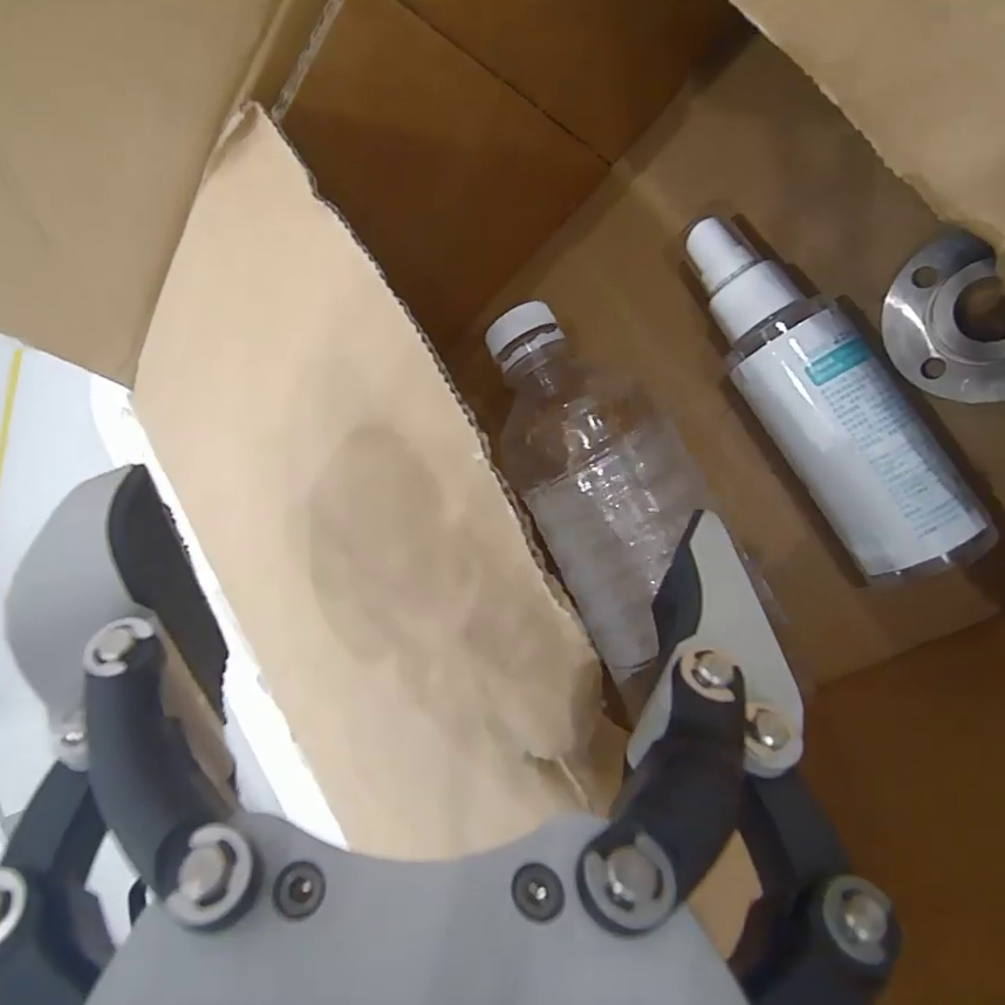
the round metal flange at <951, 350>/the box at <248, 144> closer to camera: box
